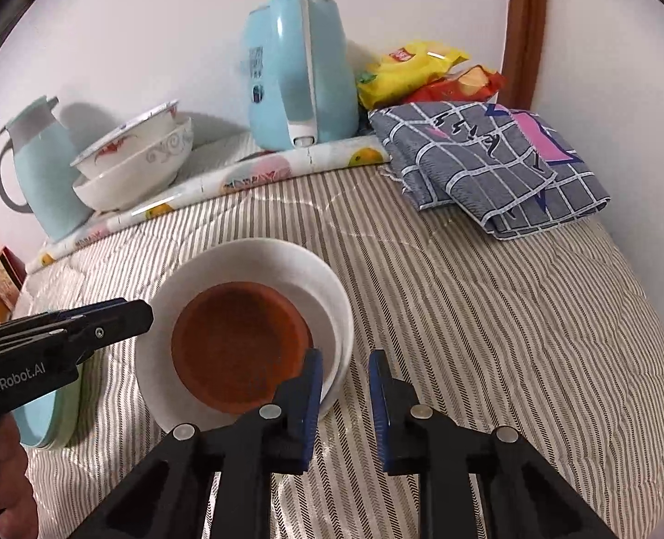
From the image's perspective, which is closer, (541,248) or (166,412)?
(166,412)

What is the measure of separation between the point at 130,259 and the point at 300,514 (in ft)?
0.961

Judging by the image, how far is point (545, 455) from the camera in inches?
4.48

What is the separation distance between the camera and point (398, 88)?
323mm

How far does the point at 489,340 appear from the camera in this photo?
0.567 feet

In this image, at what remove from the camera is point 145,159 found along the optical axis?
0.251 metres

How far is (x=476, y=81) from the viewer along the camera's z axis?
261 mm

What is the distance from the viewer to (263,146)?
346 millimetres

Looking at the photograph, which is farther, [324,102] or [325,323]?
[324,102]

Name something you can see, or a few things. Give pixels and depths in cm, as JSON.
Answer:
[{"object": "white ceramic bowl", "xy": [267, 262], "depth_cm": 16.6}, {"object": "brown shallow dish", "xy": [239, 345], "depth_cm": 13.4}, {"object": "striped quilted bedcover", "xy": [501, 322], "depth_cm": 18.0}]

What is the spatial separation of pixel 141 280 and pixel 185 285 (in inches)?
5.02

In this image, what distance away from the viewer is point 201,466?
0.059m

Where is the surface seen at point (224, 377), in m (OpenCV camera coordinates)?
(-0.053, 0.052, 0.123)

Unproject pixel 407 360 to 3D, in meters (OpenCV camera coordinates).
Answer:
(0.049, 0.059, 0.173)

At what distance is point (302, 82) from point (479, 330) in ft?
0.844

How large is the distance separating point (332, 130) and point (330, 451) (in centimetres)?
32.1

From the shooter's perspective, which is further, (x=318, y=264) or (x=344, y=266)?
(x=344, y=266)

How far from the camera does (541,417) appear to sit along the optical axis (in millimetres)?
132
